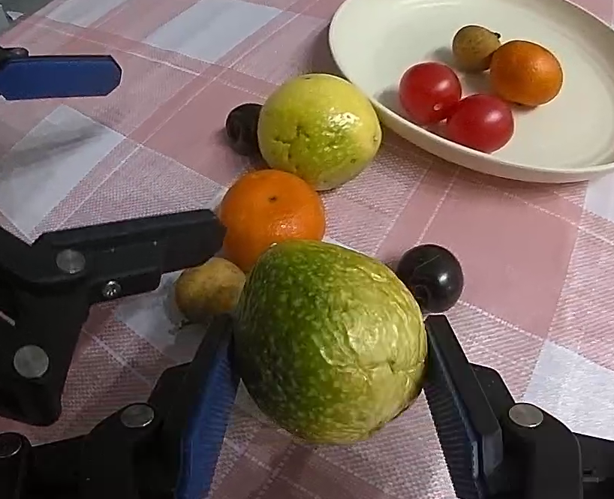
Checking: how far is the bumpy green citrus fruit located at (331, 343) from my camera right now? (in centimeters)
approximately 9.8 centimeters
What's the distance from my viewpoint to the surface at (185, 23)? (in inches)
approximately 12.1 inches
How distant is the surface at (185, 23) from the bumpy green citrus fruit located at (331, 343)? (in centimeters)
approximately 29.8 centimeters
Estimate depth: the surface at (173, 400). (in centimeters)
approximately 8.5 centimeters
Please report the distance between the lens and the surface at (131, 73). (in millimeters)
approximately 276 millimeters
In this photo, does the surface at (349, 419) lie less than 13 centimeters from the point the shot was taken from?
yes
